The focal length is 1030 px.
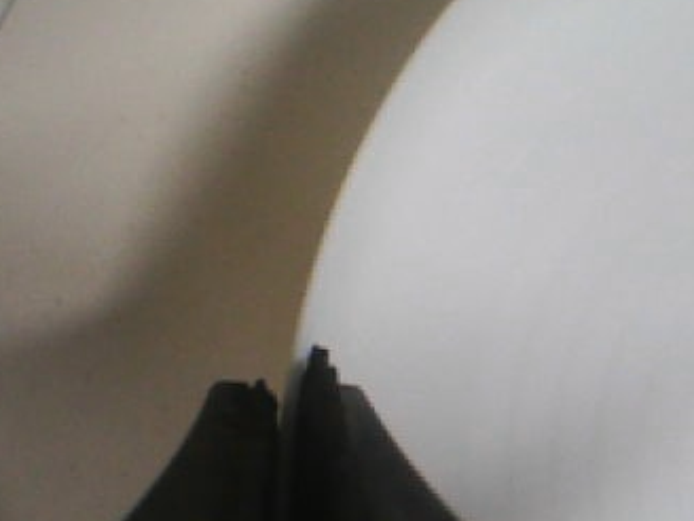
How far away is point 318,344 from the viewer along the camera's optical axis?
15.2 centimetres

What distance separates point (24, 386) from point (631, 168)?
0.344 ft

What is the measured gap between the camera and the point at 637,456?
0.593 ft

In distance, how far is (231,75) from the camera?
0.158 metres

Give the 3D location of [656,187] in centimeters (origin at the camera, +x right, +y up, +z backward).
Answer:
(5.3, 1.3, -18.1)

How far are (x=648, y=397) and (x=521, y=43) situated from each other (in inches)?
2.52

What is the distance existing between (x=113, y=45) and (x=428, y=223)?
55 millimetres

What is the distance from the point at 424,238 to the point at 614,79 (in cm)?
4.5

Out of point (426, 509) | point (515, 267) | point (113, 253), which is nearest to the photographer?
point (426, 509)

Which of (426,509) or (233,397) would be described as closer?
(426,509)

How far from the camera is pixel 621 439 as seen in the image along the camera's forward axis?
0.589 feet

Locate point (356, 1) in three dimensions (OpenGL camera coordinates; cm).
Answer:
(0.2, 4.2, -16.8)

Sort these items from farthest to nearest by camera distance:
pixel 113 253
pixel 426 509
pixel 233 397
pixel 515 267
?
pixel 515 267
pixel 113 253
pixel 233 397
pixel 426 509

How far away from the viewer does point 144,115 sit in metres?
0.152

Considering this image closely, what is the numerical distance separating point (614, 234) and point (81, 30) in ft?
0.306

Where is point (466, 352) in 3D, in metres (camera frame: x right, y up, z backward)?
(0.019, -0.015, -0.166)

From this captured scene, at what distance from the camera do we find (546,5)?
16.8 cm

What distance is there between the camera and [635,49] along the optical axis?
0.177 meters

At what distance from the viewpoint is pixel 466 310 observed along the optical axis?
6.53 inches

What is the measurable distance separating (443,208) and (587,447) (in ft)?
0.159

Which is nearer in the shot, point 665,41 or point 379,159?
point 379,159

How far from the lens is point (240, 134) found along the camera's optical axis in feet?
0.517
